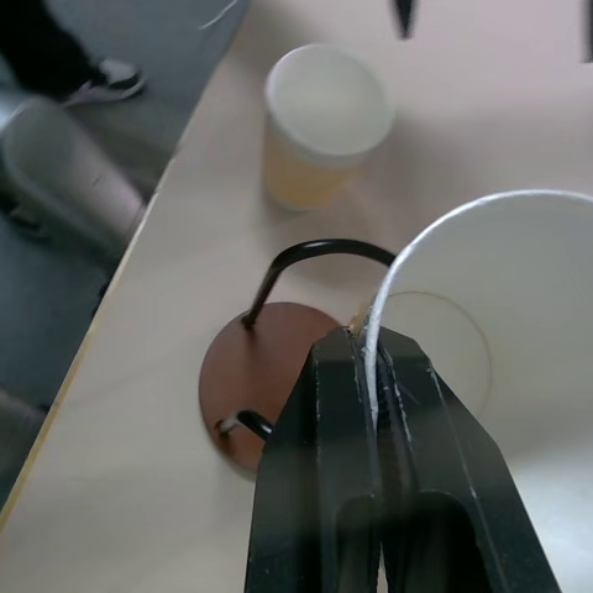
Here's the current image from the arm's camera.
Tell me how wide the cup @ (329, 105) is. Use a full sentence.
A gripper closing on the cup @ (329, 105) needs an opening of about 0.090 m.

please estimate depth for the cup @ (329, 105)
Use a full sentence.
The camera is separated from the cup @ (329, 105) by 0.274 m.

